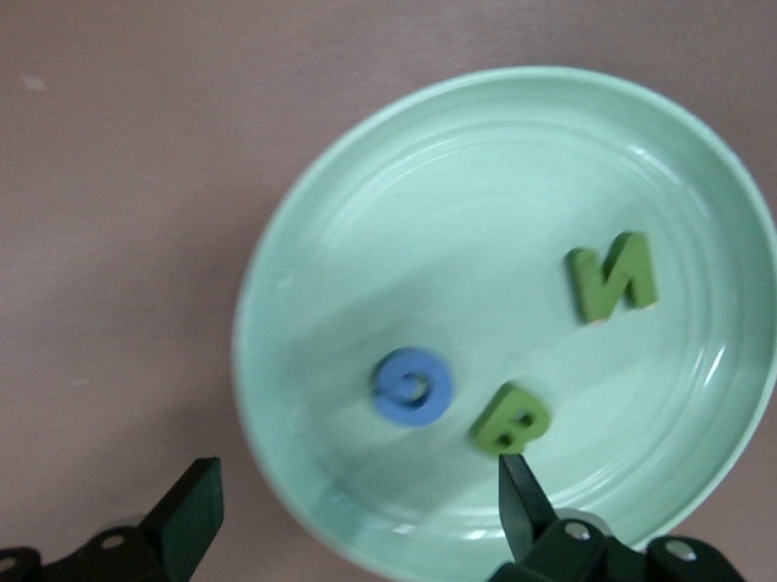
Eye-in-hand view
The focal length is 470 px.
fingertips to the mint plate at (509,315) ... 0.080 meters
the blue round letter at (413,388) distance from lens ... 0.186 meters
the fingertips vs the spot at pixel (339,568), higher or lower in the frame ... Higher
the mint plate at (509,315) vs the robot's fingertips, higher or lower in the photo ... Higher
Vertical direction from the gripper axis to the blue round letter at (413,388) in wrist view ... Up
